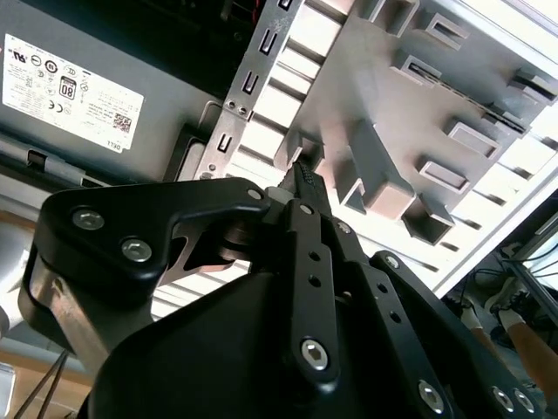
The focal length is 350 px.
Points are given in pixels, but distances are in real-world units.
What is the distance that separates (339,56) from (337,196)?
0.506 ft

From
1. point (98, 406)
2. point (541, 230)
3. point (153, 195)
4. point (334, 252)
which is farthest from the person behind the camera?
point (541, 230)

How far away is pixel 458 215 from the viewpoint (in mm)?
418

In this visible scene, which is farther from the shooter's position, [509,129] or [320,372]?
[509,129]

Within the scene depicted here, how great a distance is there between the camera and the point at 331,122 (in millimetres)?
359

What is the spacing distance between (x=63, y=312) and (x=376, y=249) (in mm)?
413

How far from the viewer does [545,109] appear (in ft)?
1.136

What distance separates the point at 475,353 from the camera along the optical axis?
0.293ft

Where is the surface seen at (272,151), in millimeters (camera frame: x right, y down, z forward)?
(-6, -61, 384)

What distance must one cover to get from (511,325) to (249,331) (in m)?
1.824

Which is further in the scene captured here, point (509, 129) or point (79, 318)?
point (509, 129)

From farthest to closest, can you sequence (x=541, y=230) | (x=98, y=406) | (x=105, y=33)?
(x=541, y=230) > (x=105, y=33) > (x=98, y=406)

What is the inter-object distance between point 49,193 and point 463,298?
5.575ft

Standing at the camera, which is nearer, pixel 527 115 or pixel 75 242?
pixel 75 242

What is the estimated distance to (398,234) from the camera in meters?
0.435

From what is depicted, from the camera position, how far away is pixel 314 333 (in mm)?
70

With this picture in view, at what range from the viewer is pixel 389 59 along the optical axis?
0.323 metres

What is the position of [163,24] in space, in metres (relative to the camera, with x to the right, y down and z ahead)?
(-0.099, -0.157, 0.296)

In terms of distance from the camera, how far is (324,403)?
6.4 cm

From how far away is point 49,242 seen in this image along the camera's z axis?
0.241 feet

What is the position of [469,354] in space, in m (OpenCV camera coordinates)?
(0.049, 0.038, 0.088)

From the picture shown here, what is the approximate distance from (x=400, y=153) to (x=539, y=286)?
1261 millimetres

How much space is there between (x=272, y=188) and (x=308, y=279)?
0.193 feet
